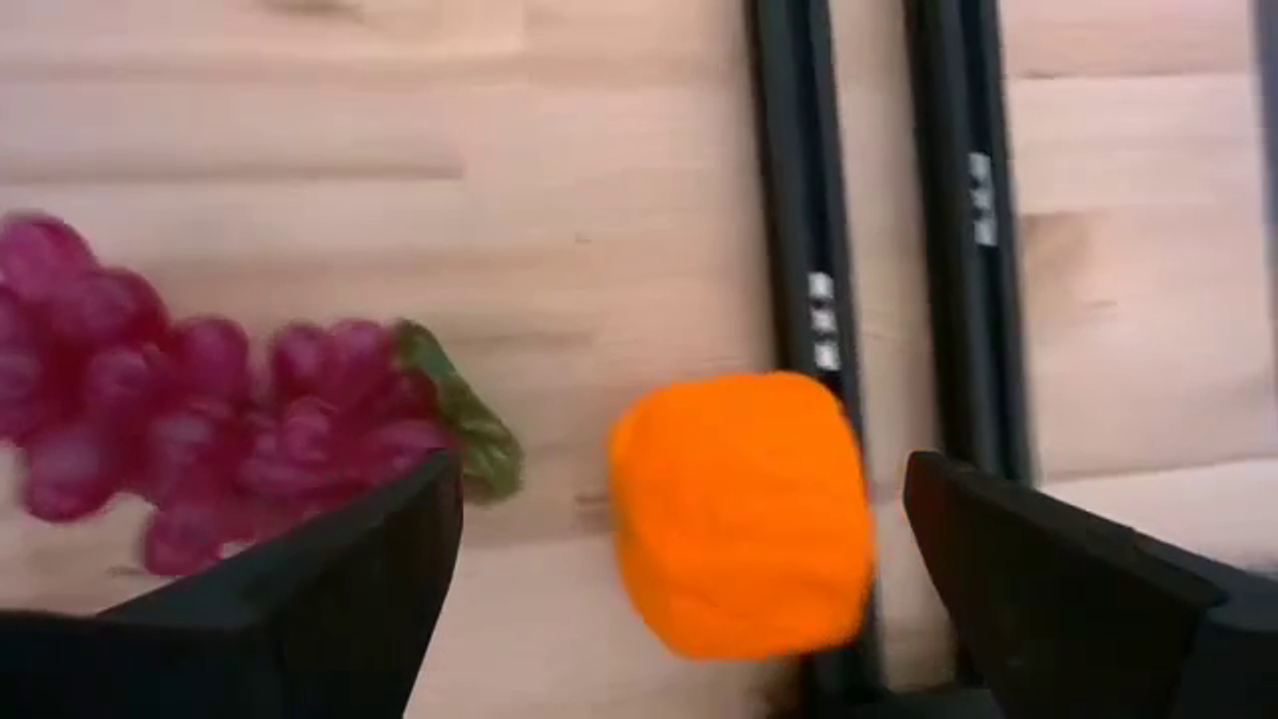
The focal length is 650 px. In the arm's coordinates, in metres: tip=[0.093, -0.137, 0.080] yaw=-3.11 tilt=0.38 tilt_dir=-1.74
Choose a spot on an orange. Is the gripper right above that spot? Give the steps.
Orange: pixel (739, 508)
Spot straight below the gripper: (653, 435)
Offset right in the picture ~ 0.021 m
Offset up in the picture ~ -0.018 m
Picture right, in the arm's axes = (cos(yaw), sin(yaw)) = (cos(-3.11), sin(-3.11)) = (-1.000, -0.032)
Picture up, in the arm's axes = (-sin(yaw), cos(yaw)) = (0.032, -1.000)
Move = offset right * picture right + offset up * picture up = 0.021 * (-1.000, -0.032) + (-0.018) * (0.032, -1.000) = (-0.022, 0.017) m
New position = tip + move = (0.093, -0.137) + (-0.022, 0.017) = (0.071, -0.120) m
Distance to move = sqrt((-0.022)**2 + 0.017**2) = 0.028 m
Lined up (within 0.02 m)? 0.028 >= 0.02, so no
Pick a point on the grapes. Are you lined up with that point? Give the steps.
Grapes: pixel (182, 402)
Spot straight below the gripper: (653, 435)
Offset right in the picture ~ -0.116 m
Offset up in the picture ~ 0.009 m
Picture right, in the arm's axes = (cos(yaw), sin(yaw)) = (cos(-3.11), sin(-3.11)) = (-1.000, -0.032)
Picture up, in the arm's axes = (-sin(yaw), cos(yaw)) = (0.032, -1.000)
Move = offset right * picture right + offset up * picture up = -0.116 * (-1.000, -0.032) + 0.009 * (0.032, -1.000) = (0.116, -0.005) m
New position = tip + move = (0.093, -0.137) + (0.116, -0.005) = (0.209, -0.142) m
Distance to move = sqrt(0.116**2 + (-0.005)**2) = 0.116 m
Lined up (within 0.02 m)? 0.116 >= 0.02, so no
